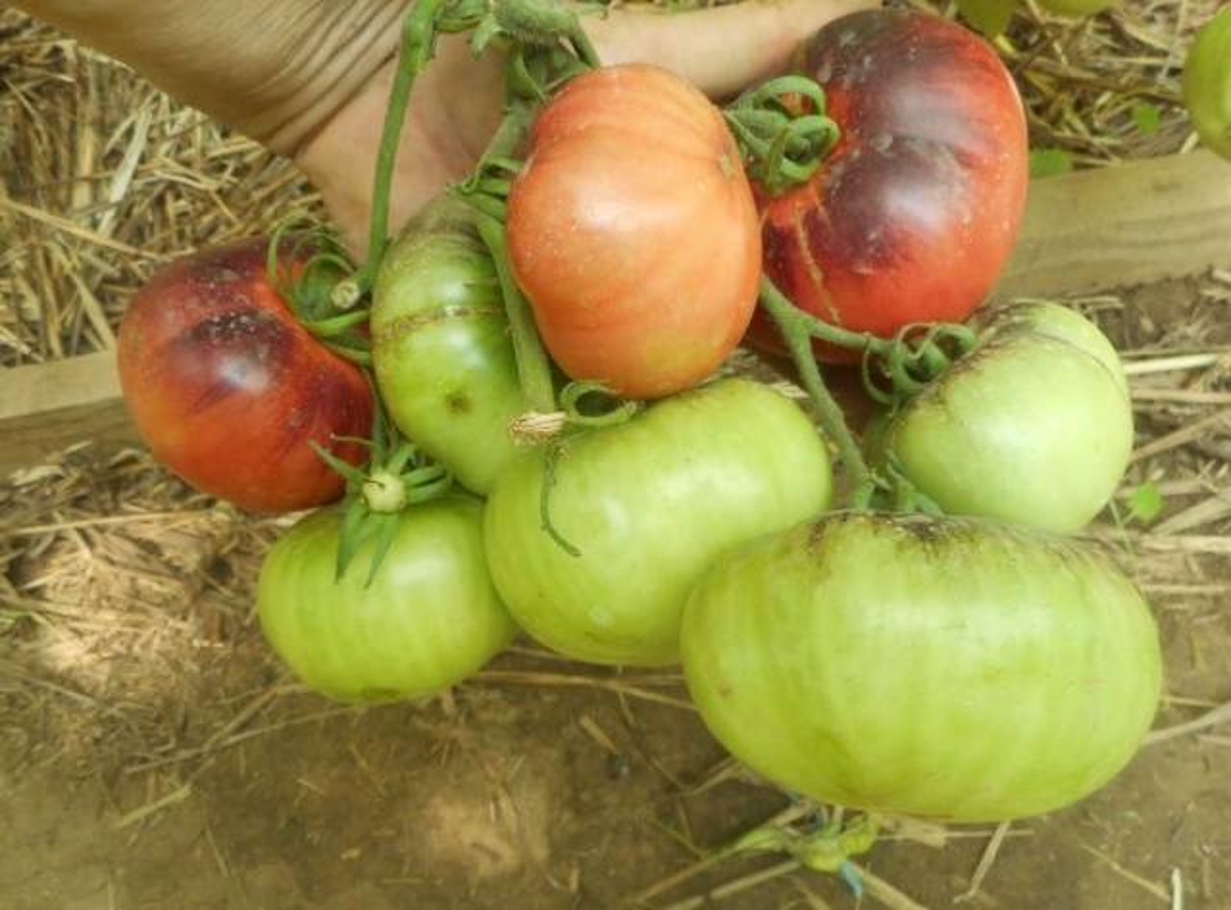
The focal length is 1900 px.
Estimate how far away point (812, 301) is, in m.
0.458
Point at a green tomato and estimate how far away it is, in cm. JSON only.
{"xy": [924, 666], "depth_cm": 37.2}
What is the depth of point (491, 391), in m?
0.434
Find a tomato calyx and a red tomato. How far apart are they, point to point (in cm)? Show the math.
Tomato calyx: pixel (381, 493), depth ≈ 44.4 cm
Red tomato: pixel (901, 176), depth ≈ 44.5 cm
Gap in the image plane ≈ 14.2 cm
Depth gap = 44.5 - 44.4 = 0.1 cm
Total distance = sqrt(gap in the image plane^2 + depth gap^2) = sqrt(14.2^2 + 0.1^2) = 14.2 cm
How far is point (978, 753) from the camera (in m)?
0.377
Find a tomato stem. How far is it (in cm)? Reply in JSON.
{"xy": [814, 379], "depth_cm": 44.3}
